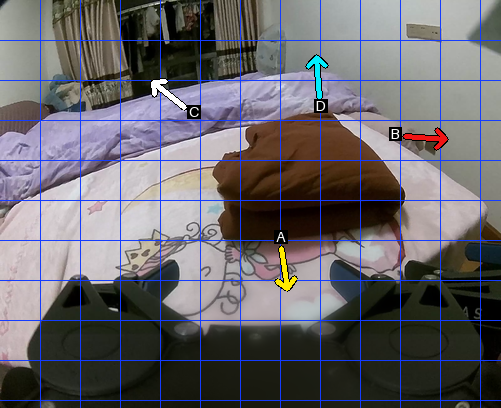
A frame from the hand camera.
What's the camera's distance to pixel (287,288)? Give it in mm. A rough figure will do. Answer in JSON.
{"value_mm": 257}
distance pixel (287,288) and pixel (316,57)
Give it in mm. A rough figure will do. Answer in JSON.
{"value_mm": 2128}
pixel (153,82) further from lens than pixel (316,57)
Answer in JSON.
{"value": true}
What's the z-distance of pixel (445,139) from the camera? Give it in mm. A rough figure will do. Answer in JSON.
{"value_mm": 951}
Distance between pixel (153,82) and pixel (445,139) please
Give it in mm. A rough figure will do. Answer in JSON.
{"value_mm": 3274}
